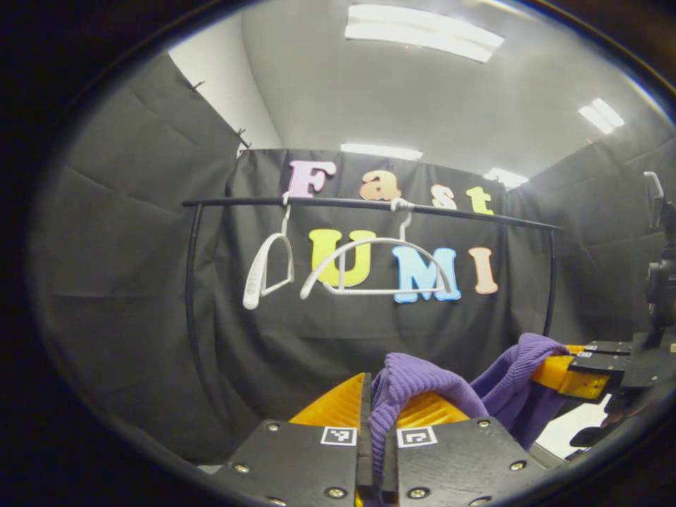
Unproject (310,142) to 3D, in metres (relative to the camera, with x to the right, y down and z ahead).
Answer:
(-0.433, -1.701, 2.720)

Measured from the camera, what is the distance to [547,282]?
744 mm

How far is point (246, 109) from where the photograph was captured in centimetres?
144.0

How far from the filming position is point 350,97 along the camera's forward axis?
175.1 centimetres

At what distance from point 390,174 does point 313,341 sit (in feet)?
3.605

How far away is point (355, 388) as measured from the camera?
105 mm

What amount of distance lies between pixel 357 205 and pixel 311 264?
696 mm

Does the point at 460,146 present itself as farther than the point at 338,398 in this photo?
Yes

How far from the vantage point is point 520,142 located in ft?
5.814

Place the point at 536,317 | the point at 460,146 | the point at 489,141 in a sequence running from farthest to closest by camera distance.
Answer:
1. the point at 460,146
2. the point at 489,141
3. the point at 536,317

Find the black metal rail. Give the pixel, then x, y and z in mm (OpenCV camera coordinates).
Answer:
(372, 204), at (64, -106, 413)

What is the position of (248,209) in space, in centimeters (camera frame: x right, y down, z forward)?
(-48.3, -26.1, 111.2)

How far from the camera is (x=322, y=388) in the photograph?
84.4 centimetres

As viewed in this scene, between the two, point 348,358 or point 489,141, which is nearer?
point 348,358

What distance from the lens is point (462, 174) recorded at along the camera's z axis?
1291mm

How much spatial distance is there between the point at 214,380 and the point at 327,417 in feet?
3.574

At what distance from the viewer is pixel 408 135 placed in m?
2.323

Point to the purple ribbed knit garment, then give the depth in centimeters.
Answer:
[414,384], 9.2 centimeters

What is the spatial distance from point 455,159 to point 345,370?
321.8 cm
